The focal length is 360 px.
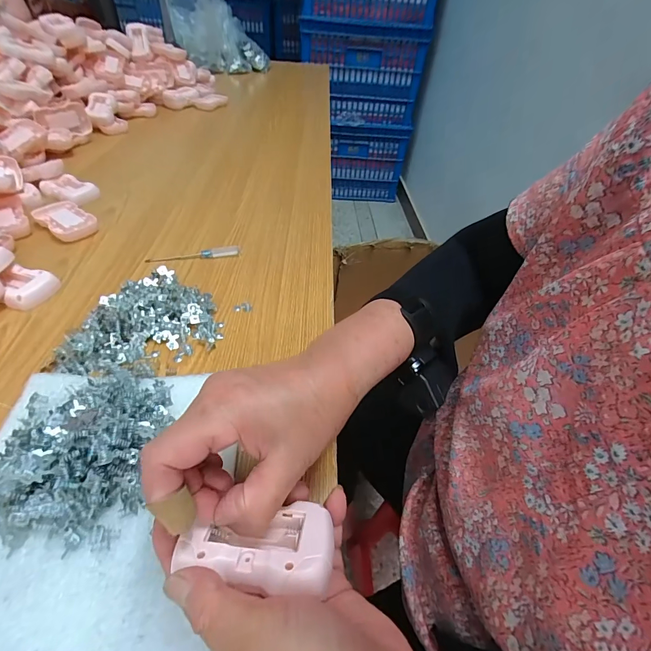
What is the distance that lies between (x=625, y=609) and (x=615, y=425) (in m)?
0.08

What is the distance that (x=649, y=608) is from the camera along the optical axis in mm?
153

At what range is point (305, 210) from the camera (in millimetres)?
598

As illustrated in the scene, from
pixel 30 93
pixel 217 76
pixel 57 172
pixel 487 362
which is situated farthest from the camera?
pixel 217 76

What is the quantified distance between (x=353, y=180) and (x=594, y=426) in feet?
7.07

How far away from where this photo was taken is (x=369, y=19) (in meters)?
1.51

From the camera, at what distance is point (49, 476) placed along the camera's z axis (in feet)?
0.81

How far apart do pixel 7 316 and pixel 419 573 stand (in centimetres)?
48.7

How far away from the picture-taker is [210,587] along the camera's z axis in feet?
0.56

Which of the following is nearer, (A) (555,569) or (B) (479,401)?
(A) (555,569)

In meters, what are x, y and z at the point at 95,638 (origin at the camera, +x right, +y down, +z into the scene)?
(-0.130, 0.178, 0.205)

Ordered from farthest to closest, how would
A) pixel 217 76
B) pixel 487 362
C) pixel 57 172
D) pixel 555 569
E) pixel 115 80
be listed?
pixel 217 76, pixel 115 80, pixel 57 172, pixel 487 362, pixel 555 569

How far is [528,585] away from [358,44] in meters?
1.93

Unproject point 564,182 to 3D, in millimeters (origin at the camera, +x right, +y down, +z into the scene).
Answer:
(173, -103, 261)

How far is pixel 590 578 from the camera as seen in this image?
0.596 feet

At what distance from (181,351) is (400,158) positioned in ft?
6.87

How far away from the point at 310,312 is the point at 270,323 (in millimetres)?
49

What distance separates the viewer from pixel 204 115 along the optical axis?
94.7 centimetres

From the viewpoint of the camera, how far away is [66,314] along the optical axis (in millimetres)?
394

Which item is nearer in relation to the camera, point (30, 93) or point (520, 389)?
point (520, 389)

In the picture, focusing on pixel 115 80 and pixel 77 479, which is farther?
pixel 115 80

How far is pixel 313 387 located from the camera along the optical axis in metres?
0.21

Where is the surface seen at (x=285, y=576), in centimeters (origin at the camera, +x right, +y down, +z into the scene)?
(-2.0, 12.7, 18.2)
